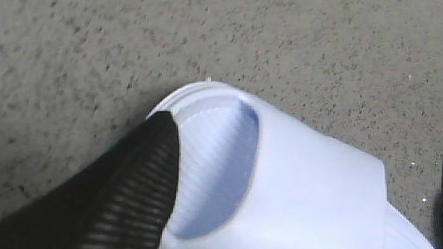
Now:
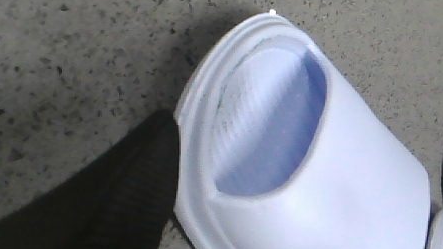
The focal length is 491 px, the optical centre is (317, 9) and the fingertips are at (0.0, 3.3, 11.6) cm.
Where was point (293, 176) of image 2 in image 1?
[237, 208]
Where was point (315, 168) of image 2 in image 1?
[257, 196]
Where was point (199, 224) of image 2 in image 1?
out of view
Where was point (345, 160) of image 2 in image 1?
[289, 180]
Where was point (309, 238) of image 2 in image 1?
out of view
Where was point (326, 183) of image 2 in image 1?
[273, 205]
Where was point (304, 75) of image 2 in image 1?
[249, 121]
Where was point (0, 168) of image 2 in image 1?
out of view
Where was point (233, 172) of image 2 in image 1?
[192, 221]
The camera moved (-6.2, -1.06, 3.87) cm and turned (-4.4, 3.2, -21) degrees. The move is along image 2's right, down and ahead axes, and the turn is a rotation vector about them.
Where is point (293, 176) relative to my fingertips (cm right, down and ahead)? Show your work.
In image 1: (237, 208)
Lens distortion: small
Without the rotation = (237, 208) rotated by (4.4, -3.2, 21) degrees = (153, 123)
Shift in x = 153 − 293 = -140 px
Pixels from centre = 153 − 317 = -164 px
Depth = (focal length × move right − pixels from centre × move ahead) / shift = (491 × (-6.2) − (-164) × 3.87) / (-140) = (-3044.2 − (-634.68)) / (-140) = -2409.52 / (-140) = 17.2 cm
Right of the camera = (x − centre x) × depth / focal length = (293 − 317) × 17.2 / 491 = -0.8 cm
Down from the camera = (y − centre y) × depth / focal length = (176 − 9) × 17.2 / 491 = 5.9 cm
From the fingertips = (right, down, depth) − fingertips = (-0.8, 5.9, 17.2) − (0.0, 3.3, 11.6) = (-0.8, 2.6, 5.6) cm
Between the fingers? no
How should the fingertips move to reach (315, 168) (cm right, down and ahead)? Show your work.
In image 1: (257, 196)
Lens distortion: small
Without the rotation = (257, 196) rotated by (4.4, -3.2, 21) degrees = (176, 119)
Shift in x = 176 − 315 = -139 px
Pixels from centre = 176 − 317 = -141 px
Depth = (focal length × move right − pixels from centre × move ahead) / shift = (491 × (-6.2) − (-141) × 3.87) / (-139) = (-3044.2 − (-545.67)) / (-139) = -2498.53 / (-139) = 18.0 cm
Right of the camera = (x − centre x) × depth / focal length = (315 − 317) × 18.0 / 491 = -0.1 cm
Down from the camera = (y − centre y) × depth / focal length = (168 − 9) × 18.0 / 491 = 5.8 cm
From the fingertips = (right, down, depth) − fingertips = (-0.1, 5.8, 18.0) − (0.0, 3.3, 11.6) = (-0.1, 2.5, 6.4) cm
Between the fingers? no
